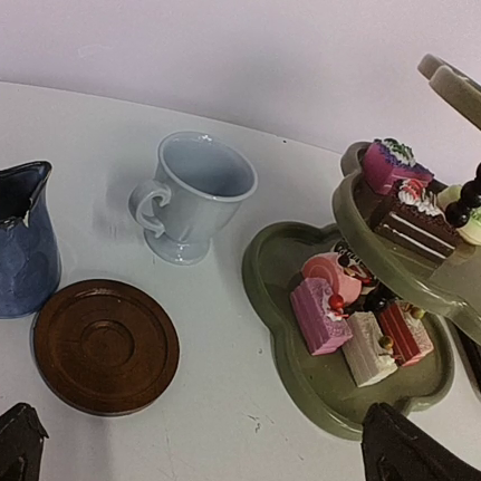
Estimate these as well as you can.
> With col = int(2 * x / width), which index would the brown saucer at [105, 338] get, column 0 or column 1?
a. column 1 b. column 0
b. column 0
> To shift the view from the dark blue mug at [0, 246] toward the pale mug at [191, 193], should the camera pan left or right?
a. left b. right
b. right
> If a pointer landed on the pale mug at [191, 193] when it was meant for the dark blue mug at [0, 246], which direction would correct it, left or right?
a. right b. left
b. left
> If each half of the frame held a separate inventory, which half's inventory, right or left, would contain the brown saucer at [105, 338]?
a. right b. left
b. left
